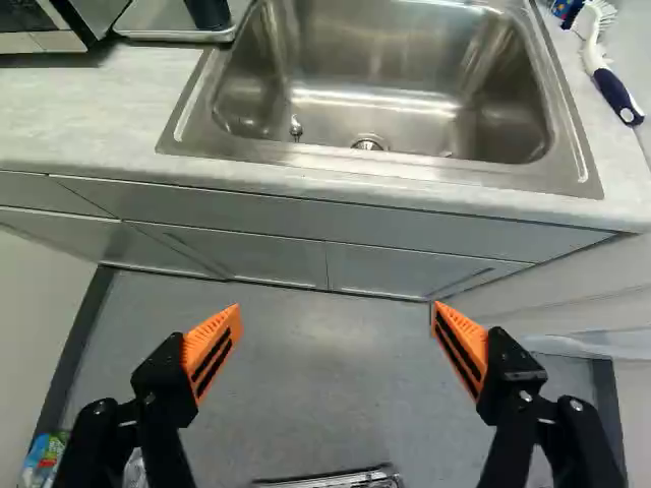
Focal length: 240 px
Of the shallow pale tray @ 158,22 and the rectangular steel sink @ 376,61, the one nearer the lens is the shallow pale tray.
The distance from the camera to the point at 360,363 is 101.4 cm.
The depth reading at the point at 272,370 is 99.6 cm.
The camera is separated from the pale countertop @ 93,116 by 36.4 cm.
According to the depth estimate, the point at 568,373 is 104.6 cm from the camera.
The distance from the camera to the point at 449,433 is 93.8 cm.
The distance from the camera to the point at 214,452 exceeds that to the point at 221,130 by 54.3 cm.
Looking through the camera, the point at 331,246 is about 52.7 cm away.
